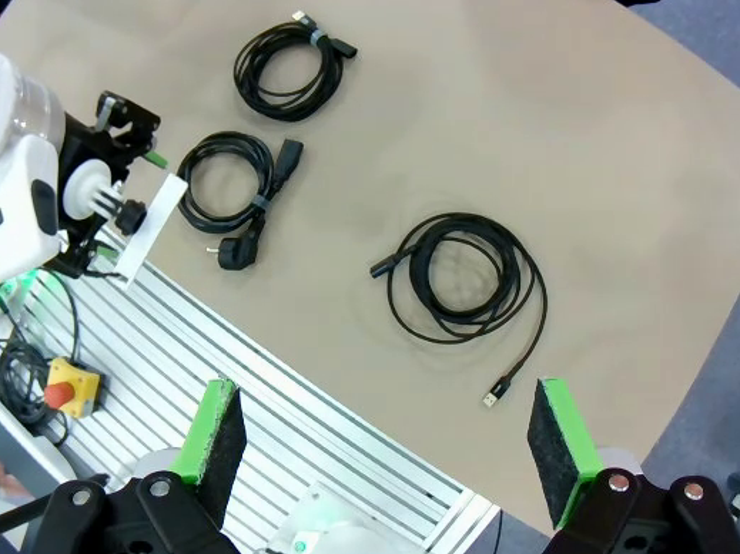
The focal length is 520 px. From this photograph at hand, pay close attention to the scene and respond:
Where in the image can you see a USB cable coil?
(465, 279)

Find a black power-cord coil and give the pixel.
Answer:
(231, 187)

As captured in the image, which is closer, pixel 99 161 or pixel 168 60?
pixel 99 161

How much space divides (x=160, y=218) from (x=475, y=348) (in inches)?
14.35

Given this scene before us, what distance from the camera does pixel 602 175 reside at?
0.535 m

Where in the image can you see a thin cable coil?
[288, 64]

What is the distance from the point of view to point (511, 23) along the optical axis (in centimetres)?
55.8

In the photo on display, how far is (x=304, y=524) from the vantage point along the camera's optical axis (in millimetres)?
687

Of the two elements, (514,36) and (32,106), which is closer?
(32,106)

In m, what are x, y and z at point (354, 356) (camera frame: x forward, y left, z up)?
(0.560, 0.017, -0.087)

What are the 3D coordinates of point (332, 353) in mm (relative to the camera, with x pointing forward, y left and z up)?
(563, 40, -84)

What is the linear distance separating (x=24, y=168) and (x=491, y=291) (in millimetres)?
451

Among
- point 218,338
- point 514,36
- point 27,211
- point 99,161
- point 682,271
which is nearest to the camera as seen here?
point 27,211

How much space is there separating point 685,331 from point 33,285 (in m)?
0.996

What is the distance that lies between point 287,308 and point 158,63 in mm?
377

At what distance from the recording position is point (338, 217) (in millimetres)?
571

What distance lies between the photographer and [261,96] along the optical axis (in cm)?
58.9

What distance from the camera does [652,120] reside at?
0.530m

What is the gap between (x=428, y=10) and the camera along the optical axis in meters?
0.572

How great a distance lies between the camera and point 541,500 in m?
0.524
